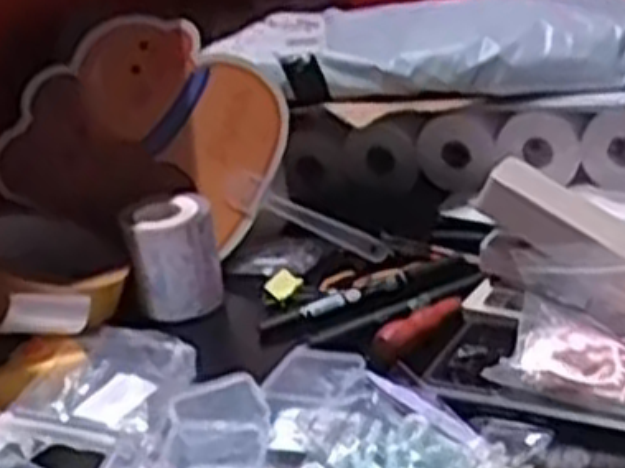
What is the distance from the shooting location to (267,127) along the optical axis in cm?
72.7

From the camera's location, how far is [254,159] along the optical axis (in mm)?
732

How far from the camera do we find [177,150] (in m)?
0.731

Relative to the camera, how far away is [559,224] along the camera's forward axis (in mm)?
600

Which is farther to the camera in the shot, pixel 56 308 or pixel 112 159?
pixel 112 159

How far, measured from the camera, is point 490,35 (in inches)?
28.64

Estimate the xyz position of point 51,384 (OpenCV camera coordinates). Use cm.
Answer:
(-13.4, 7.8, 61.1)

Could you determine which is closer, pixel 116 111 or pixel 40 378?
pixel 40 378

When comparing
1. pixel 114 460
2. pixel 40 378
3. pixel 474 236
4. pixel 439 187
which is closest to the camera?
pixel 114 460

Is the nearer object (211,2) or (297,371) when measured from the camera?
(297,371)

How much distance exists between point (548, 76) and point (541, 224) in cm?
14.3

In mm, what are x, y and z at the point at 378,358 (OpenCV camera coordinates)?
(36, 67, 621)

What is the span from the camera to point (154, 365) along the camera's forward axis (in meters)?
0.640

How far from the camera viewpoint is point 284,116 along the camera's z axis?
728mm

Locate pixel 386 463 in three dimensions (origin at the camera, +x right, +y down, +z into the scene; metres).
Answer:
(0.033, 0.102, 0.508)

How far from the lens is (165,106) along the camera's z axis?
2.374 feet

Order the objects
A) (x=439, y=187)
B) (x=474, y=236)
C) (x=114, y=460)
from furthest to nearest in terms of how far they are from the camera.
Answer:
(x=439, y=187)
(x=474, y=236)
(x=114, y=460)

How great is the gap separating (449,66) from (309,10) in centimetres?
14.8

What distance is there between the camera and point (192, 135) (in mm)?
728

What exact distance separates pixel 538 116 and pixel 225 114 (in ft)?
0.650

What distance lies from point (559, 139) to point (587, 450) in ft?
0.817

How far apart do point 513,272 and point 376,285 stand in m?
0.103

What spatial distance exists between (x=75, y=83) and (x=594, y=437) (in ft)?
1.260
